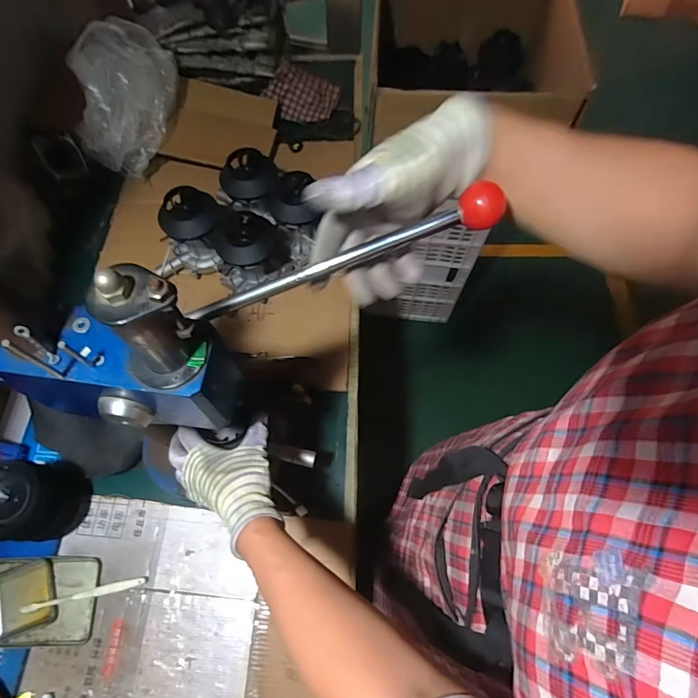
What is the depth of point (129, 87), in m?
0.75
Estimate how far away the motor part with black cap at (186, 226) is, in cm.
78.3
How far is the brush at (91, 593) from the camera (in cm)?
60.0
